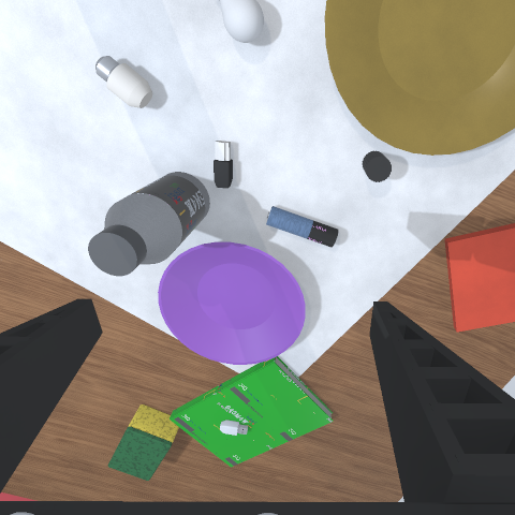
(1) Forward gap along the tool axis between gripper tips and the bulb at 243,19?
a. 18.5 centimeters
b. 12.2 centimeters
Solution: a.
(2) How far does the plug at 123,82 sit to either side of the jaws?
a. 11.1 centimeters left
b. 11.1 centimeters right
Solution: a.
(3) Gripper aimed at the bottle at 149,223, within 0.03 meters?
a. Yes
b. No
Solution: b.
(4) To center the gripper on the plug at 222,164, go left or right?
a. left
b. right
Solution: a.
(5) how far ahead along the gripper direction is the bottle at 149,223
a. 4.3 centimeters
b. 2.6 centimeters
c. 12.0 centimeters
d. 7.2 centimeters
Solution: c.
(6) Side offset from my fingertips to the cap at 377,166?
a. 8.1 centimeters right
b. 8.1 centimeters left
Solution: a.
